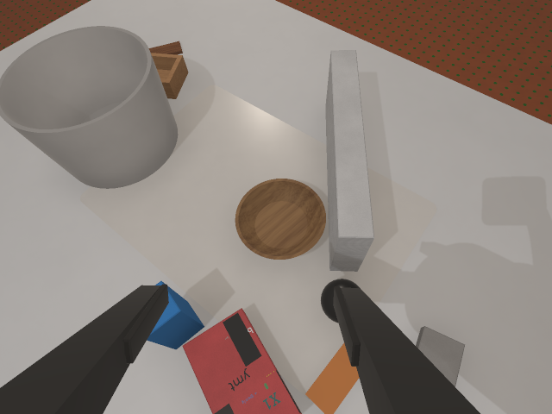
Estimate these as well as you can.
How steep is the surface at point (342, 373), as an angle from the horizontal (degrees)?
0 deg
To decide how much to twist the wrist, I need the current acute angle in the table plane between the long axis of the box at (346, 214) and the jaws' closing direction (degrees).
88 deg
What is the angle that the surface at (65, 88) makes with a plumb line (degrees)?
4 deg
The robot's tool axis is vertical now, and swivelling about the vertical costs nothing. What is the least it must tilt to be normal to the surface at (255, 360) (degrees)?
0 deg
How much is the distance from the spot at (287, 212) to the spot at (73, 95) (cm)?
31.9 centimeters
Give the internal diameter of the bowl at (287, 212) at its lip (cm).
8.8 centimeters
